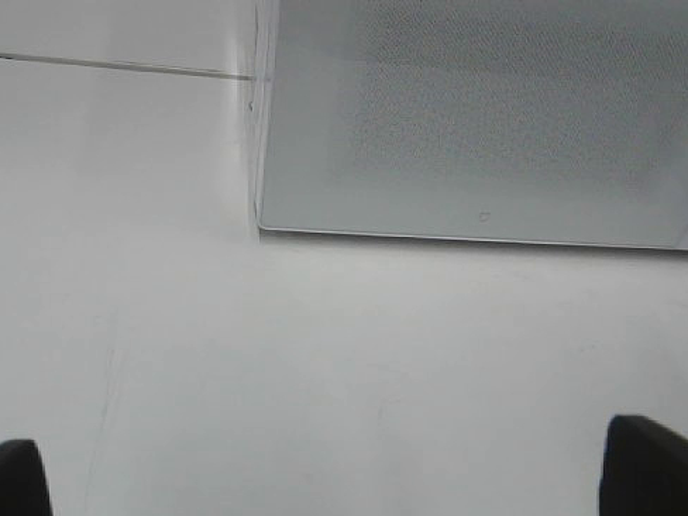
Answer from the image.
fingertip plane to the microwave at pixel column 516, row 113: 0.311 m
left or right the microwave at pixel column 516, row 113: Right
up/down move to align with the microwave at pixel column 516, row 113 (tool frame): 0.034 m up
